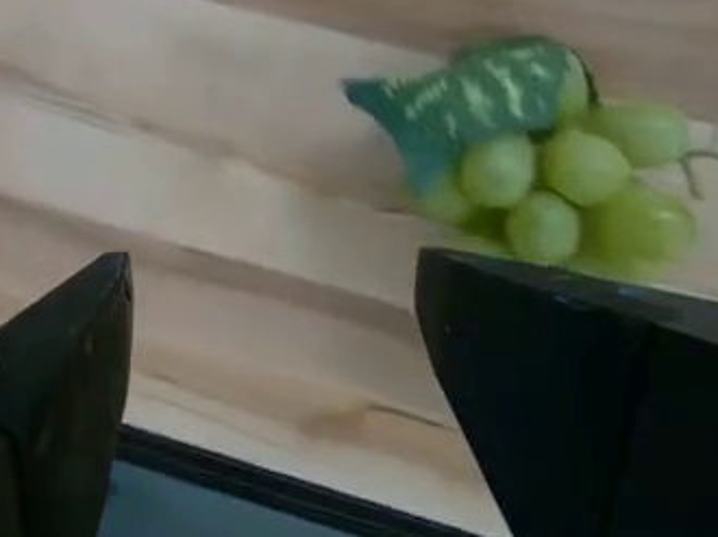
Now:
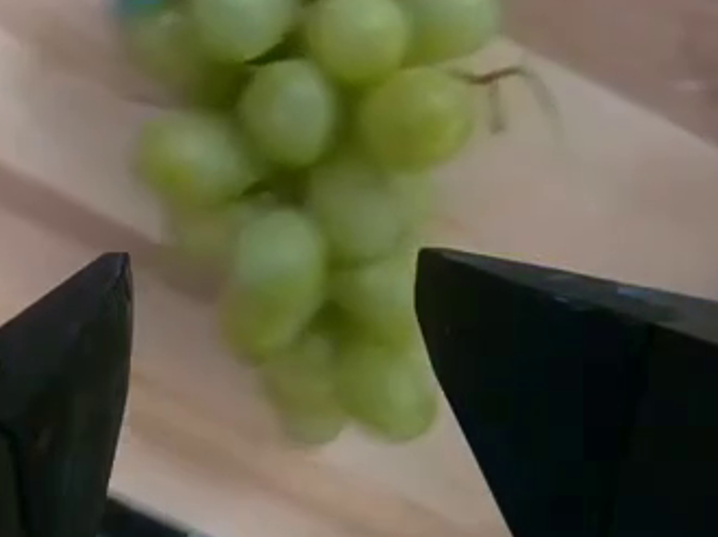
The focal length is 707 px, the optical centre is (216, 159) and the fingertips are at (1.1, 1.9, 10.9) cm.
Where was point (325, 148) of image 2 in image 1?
[575, 249]
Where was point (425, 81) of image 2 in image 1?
[651, 204]
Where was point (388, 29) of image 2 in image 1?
[612, 169]
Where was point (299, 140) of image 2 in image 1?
[556, 249]
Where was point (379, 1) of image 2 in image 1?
[599, 145]
